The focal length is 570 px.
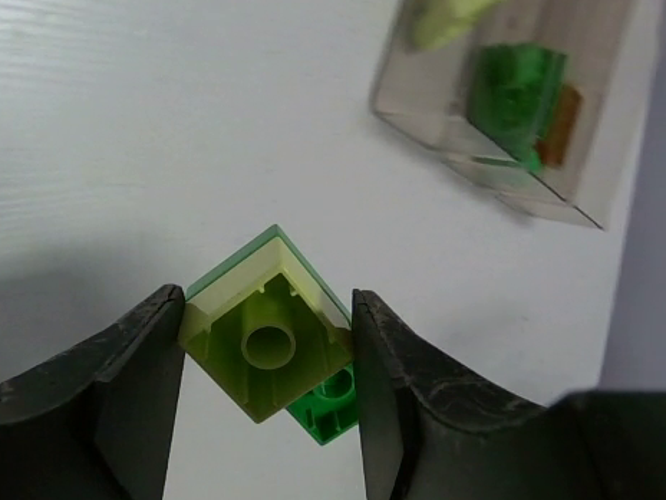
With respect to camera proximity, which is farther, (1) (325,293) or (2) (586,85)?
(2) (586,85)

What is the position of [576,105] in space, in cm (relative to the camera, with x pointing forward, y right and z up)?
(47.7, 20.0, 11.9)

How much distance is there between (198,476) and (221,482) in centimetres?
1.8

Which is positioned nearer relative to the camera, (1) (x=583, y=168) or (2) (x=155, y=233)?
(2) (x=155, y=233)

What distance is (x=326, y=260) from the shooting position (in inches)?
12.54

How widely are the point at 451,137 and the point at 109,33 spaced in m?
0.192

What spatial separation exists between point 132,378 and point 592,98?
0.478 metres

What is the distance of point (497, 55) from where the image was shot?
14.56 inches

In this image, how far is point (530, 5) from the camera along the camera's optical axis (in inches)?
16.37

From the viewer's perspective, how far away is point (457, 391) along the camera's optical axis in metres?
0.082

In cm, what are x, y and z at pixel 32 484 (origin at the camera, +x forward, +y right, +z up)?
(6.0, -3.3, -2.6)

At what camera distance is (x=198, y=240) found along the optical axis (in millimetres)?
254

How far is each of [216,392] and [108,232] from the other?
4.09 inches

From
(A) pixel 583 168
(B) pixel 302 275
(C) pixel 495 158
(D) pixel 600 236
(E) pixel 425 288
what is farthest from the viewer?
(D) pixel 600 236

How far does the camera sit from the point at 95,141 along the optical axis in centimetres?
20.9

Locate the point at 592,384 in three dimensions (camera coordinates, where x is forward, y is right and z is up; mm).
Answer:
(713, 315, -164)

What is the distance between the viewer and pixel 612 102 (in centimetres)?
48.0

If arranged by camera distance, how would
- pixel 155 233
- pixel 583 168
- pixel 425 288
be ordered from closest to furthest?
pixel 155 233
pixel 425 288
pixel 583 168

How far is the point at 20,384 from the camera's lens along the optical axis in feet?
0.267

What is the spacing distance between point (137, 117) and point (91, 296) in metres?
0.075

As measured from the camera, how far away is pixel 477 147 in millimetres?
324

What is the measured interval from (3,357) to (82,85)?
0.106 meters
